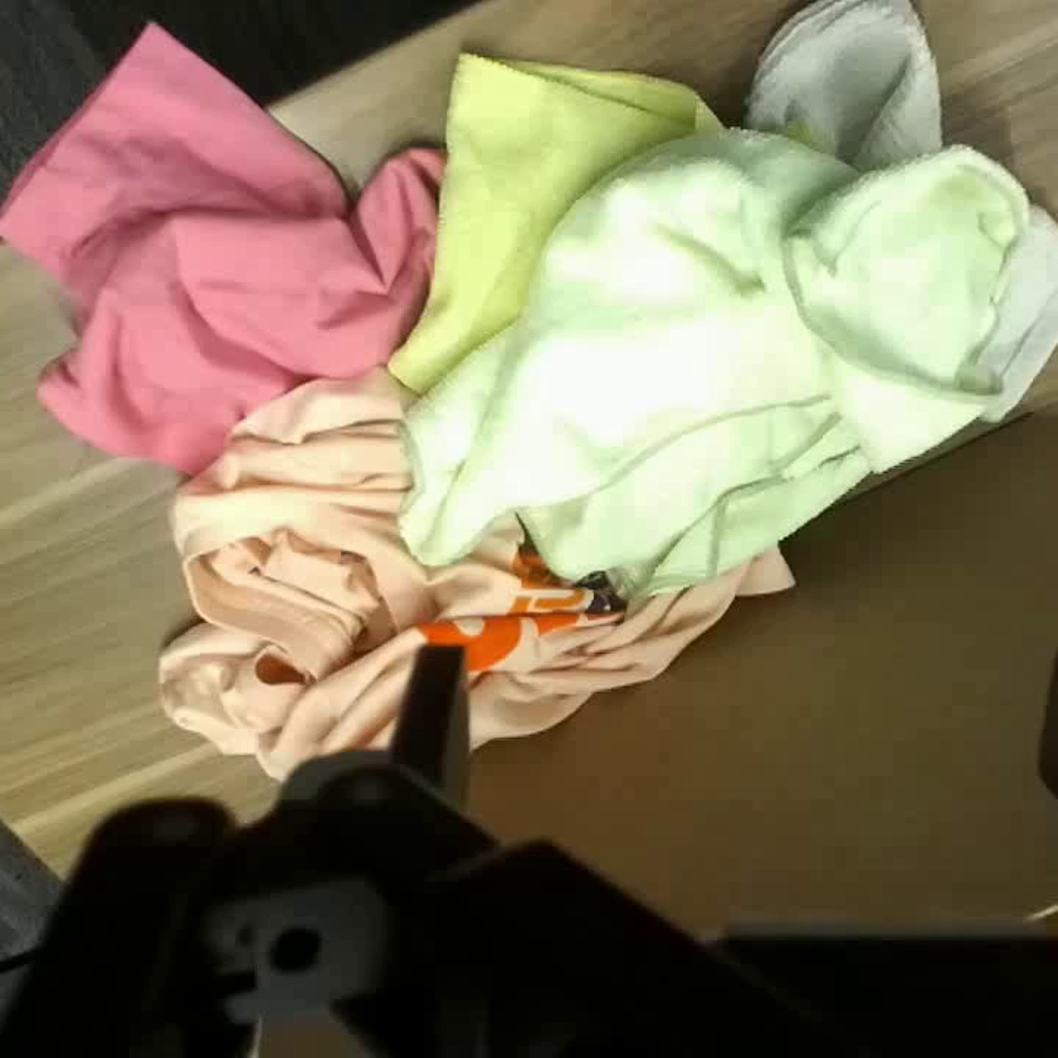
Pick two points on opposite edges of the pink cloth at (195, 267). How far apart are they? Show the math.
True span ~ 16.6 cm
Opposite edges: (13, 186), (389, 354)
Span in pixels = sqrt((389 - 13)**2 + (354 - 186)**2) = 412 px
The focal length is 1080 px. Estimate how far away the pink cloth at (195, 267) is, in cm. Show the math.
Distance = focal length * true span / span in pixels = 1080 * 16.6 / 412 = 43.5 cm
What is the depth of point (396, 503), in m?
0.510
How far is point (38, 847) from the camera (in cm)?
63.4
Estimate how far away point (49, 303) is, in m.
0.482
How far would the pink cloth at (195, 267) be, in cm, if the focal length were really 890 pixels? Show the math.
Distance = focal length * true span / span in pixels = 890 * 16.6 / 412 = 35.9 cm
